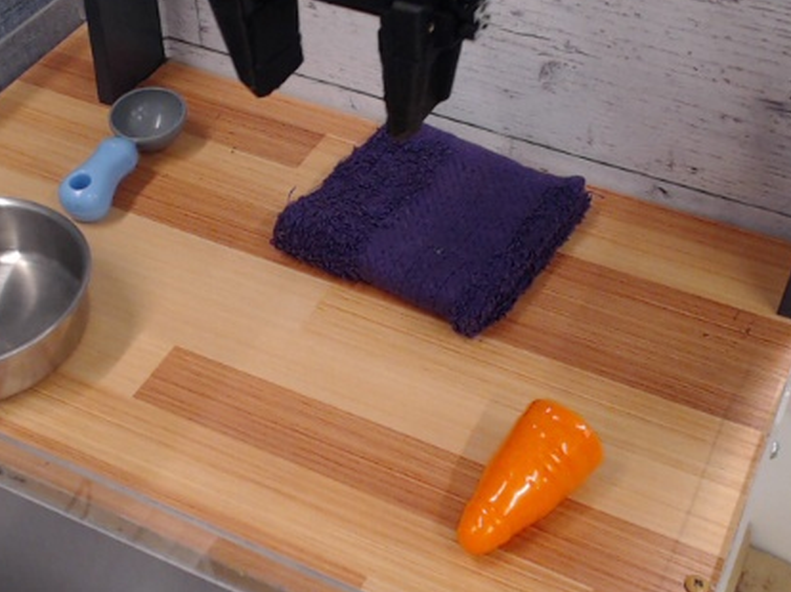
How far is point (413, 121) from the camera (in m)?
0.357
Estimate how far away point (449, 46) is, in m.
0.359
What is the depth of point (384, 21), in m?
0.334
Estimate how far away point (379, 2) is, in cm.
34.3
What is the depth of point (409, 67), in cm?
34.1
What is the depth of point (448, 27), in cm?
33.5
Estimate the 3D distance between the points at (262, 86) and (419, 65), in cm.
7.0
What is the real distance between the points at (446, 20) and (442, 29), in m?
0.004
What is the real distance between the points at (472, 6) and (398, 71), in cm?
3.0
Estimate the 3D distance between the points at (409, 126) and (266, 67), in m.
0.058
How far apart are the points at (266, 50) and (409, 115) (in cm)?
5.9
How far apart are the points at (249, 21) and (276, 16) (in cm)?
1.5
